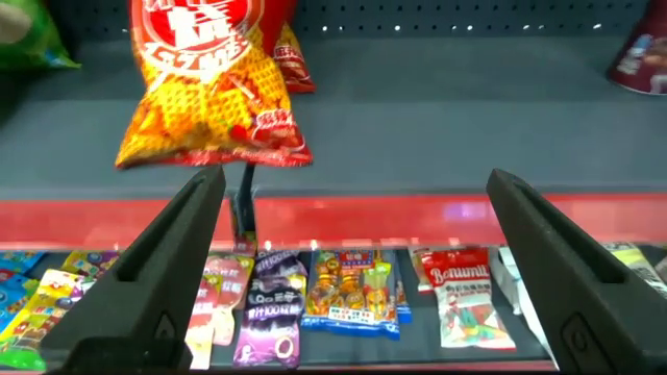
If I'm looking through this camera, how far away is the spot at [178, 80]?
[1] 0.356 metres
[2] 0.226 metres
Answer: 2
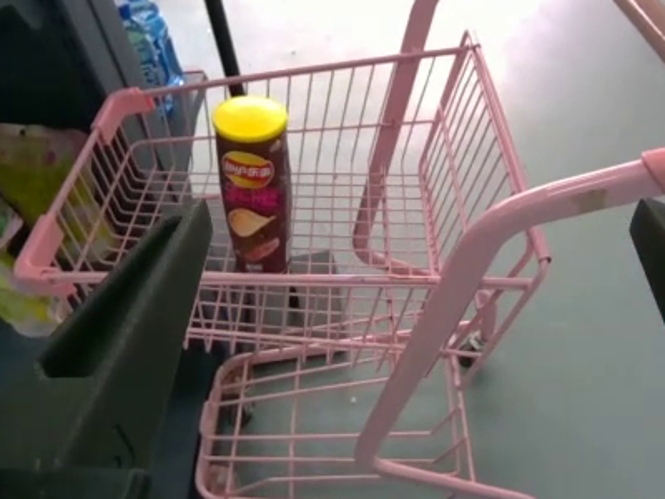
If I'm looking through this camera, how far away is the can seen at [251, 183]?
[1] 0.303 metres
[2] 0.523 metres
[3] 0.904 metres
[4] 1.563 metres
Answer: 2
